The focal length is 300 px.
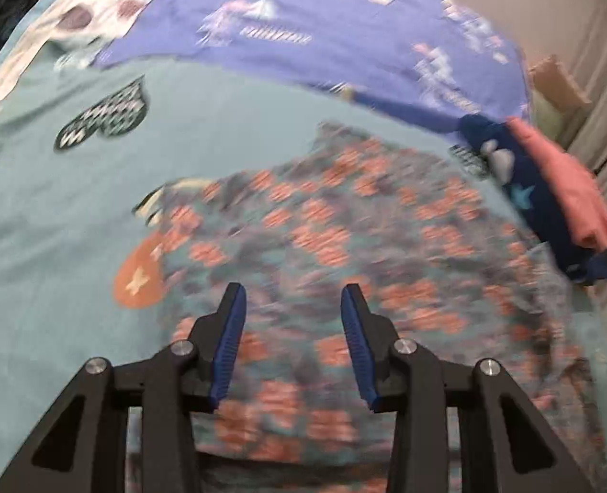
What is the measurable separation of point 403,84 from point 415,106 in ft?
0.291

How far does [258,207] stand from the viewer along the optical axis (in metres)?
0.200

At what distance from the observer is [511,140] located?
0.370 meters

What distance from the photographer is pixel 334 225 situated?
20.2 cm

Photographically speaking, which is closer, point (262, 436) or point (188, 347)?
point (188, 347)

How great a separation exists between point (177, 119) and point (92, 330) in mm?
251

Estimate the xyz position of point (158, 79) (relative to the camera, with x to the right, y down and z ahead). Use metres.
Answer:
(-0.213, -0.241, 0.342)

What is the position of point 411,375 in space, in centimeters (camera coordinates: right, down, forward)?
(2.8, 3.4, 6.7)

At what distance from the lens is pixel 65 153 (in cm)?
26.0

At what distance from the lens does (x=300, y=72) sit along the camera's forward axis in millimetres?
526

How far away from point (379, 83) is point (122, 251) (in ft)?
2.094

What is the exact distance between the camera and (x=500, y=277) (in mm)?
222

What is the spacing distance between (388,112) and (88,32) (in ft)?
2.446

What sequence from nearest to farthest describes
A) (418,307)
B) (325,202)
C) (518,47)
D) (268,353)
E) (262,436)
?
(262,436)
(268,353)
(418,307)
(325,202)
(518,47)

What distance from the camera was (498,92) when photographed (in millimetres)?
826

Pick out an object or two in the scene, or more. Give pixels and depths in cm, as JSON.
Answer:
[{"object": "floral garment", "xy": [354, 260], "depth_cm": 18.5}]

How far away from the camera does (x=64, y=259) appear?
18.1 cm

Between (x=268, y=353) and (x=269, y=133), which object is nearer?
(x=268, y=353)
